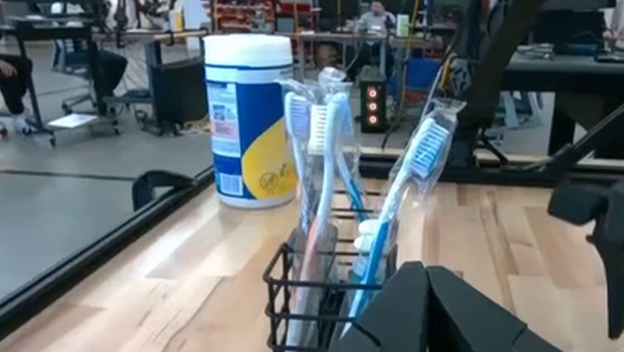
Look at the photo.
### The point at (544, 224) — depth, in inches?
16.5 inches

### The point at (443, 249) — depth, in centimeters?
38.7 centimeters

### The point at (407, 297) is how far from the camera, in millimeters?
84 millimeters

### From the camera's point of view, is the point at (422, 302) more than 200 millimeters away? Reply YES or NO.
NO

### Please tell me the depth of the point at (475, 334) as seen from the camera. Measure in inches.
2.7 inches

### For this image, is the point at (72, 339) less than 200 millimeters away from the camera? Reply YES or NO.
NO

